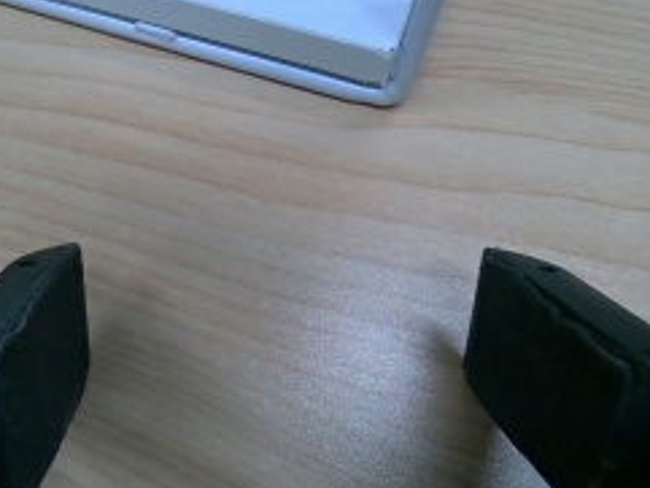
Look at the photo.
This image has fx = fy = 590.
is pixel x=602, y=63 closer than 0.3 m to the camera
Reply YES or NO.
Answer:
YES
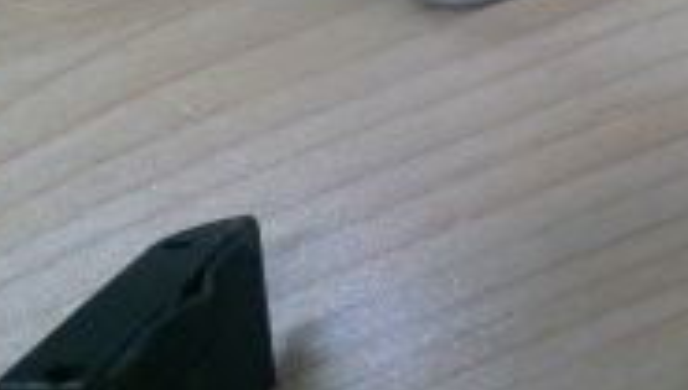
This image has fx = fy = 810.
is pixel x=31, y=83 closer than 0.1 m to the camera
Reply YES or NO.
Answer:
NO
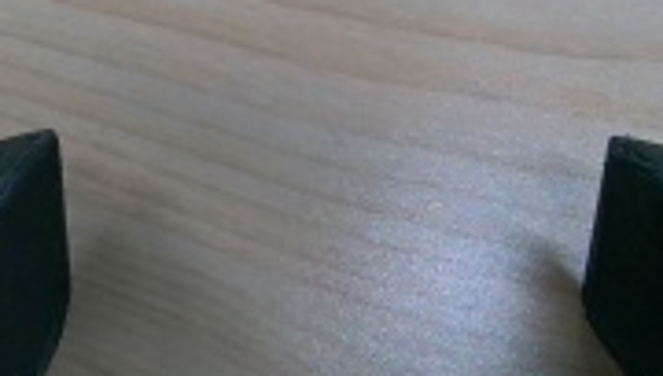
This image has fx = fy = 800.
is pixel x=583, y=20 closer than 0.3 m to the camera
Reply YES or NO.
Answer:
YES
